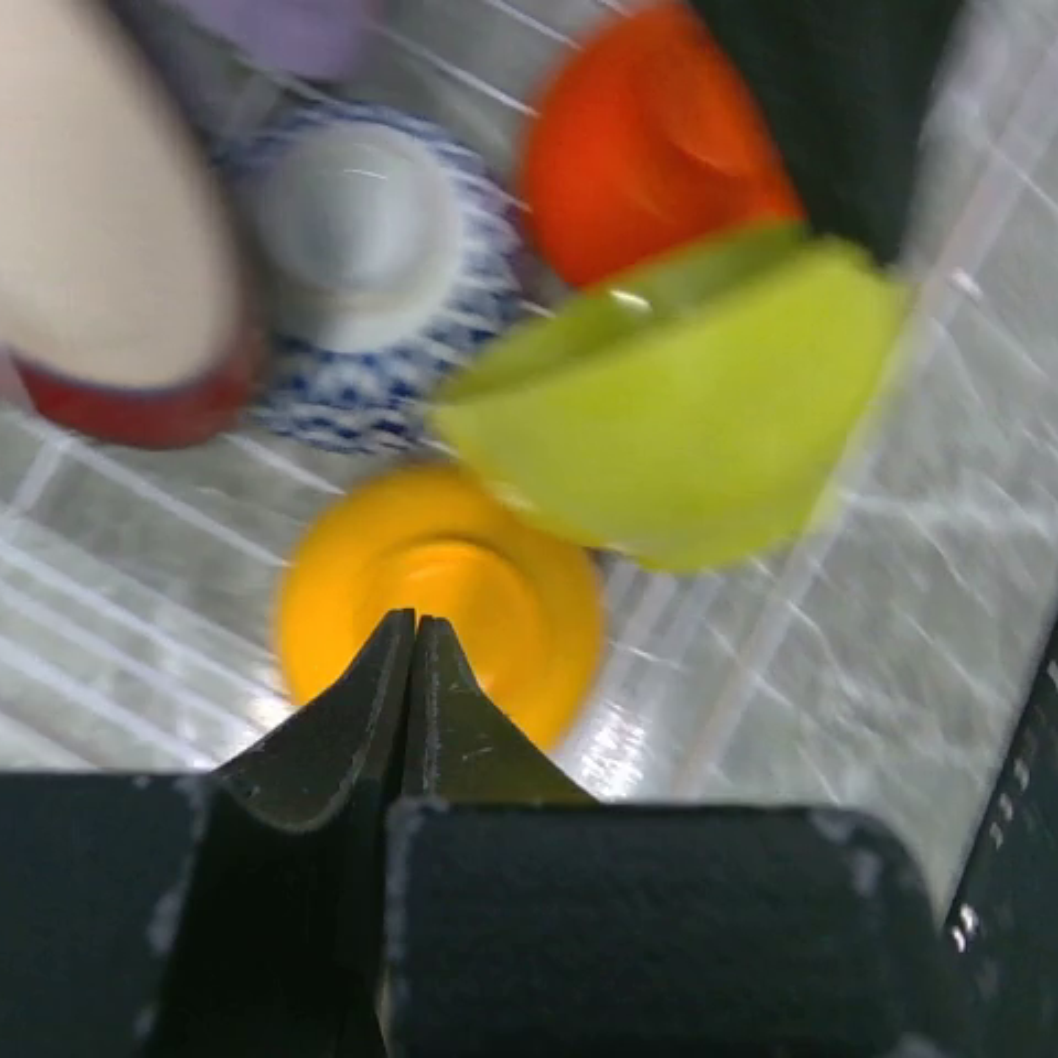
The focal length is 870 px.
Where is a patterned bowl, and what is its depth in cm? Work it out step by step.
Location: (386, 243)
Edges: (361, 103), (403, 447)
Apparent size = sqrt((403 - 361)^2 + (447 - 103)^2) = 347 px
Actual size: about 10.4 cm
Distance = focal length * actual size / apparent size = 870 * 10.4 / 347 = 26.1 cm
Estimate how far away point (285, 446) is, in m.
0.317
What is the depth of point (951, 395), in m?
0.322
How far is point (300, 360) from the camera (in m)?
0.259
